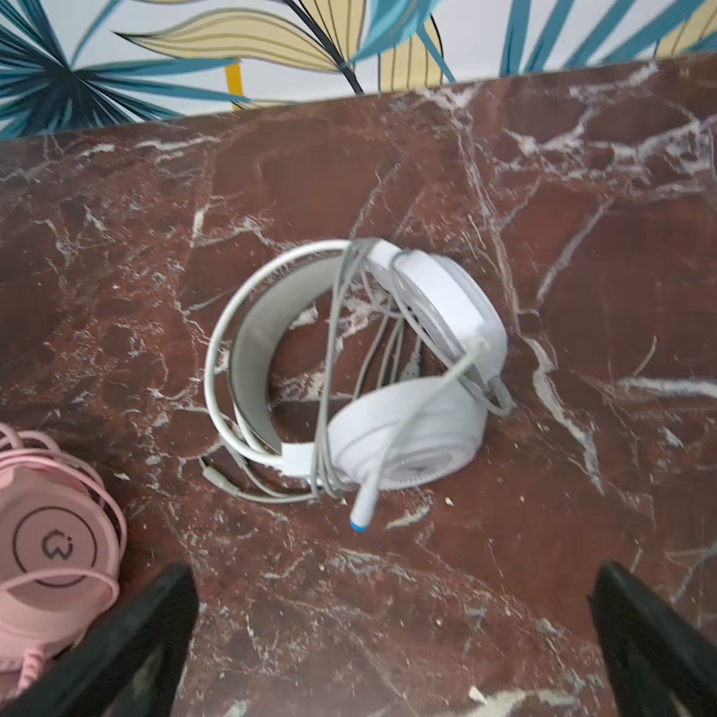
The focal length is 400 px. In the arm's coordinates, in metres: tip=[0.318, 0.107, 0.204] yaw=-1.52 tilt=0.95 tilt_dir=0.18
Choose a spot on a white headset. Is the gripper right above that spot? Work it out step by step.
White headset: pixel (374, 449)
Going straight down, the gripper lands at: (437, 573)
Error right in the picture: about -0.024 m
Error up in the picture: about 0.055 m
Picture right, in the arm's axes = (cos(yaw), sin(yaw)) = (cos(-1.52), sin(-1.52)) = (0.051, -0.999)
Picture up, in the arm's axes = (-sin(yaw), cos(yaw)) = (0.999, 0.051)
Move = error right * picture right + error up * picture up = -0.024 * (0.051, -0.999) + 0.055 * (0.999, 0.051) = (0.054, 0.027) m
Target = tip + move = (0.318, 0.107) + (0.054, 0.027) = (0.372, 0.134) m
Length of the move = sqrt(0.054^2 + 0.027^2) = 0.060 m
Lined up (within 0.02 m)? 0.060 >= 0.02, so no
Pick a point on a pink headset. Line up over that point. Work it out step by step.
Pink headset: pixel (8, 581)
Going straight down, the gripper lands at: (437, 573)
Error right in the picture: about -0.220 m
Error up in the picture: about -0.003 m
Picture right, in the arm's axes = (cos(yaw), sin(yaw)) = (cos(-1.52), sin(-1.52)) = (0.051, -0.999)
Picture up, in the arm's axes = (-sin(yaw), cos(yaw)) = (0.999, 0.051)
Move = error right * picture right + error up * picture up = -0.220 * (0.051, -0.999) + (-0.003) * (0.999, 0.051) = (-0.014, 0.220) m
Target = tip + move = (0.318, 0.107) + (-0.014, 0.220) = (0.304, 0.327) m
Length of the move = sqrt((-0.014)^2 + 0.220^2) = 0.220 m
Lined up already (within 0.02 m)? 0.220 >= 0.02, so no
